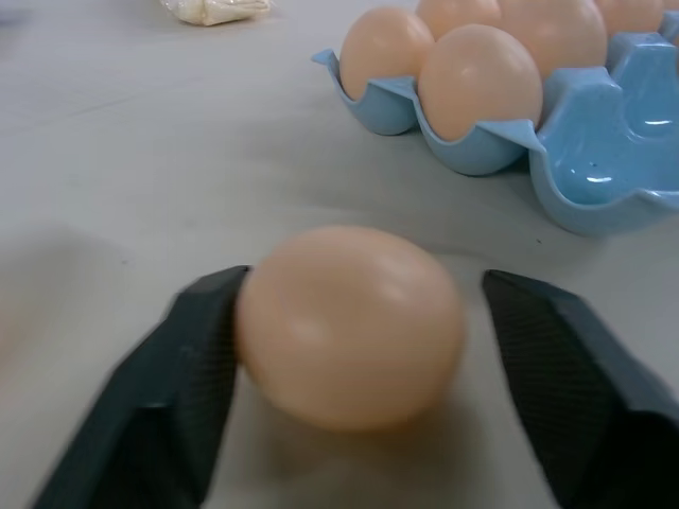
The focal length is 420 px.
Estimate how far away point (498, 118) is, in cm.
13.4
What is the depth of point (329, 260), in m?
0.082
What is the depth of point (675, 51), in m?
0.157
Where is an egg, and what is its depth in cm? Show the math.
Position in the image: (387, 42)
Edges: (340, 64), (427, 29)
Size in pixels = sqrt((427 - 340)^2 + (64 - 29)^2) = 94 px
True size: about 3.6 cm
Depth = focal length * true size / size in pixels = 420 * 3.6 / 94 = 16.1 cm
